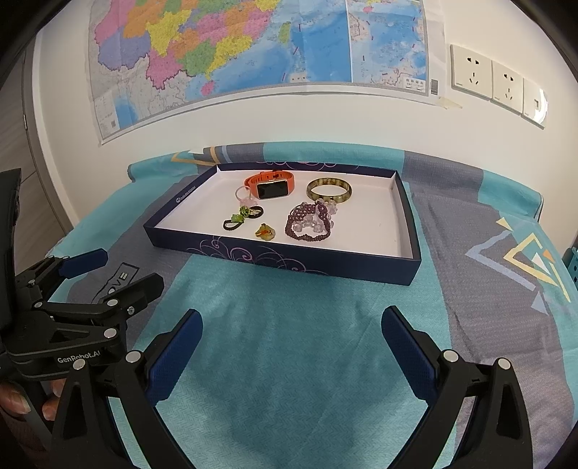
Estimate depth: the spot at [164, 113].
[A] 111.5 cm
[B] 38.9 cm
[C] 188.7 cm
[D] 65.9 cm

[B]

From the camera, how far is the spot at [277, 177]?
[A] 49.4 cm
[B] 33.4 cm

[B]

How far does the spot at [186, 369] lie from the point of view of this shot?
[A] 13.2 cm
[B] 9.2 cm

[A]

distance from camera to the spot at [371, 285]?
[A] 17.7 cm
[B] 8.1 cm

[A]

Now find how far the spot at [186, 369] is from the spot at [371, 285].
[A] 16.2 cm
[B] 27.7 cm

[A]

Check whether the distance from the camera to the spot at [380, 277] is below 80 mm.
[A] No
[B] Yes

[A]

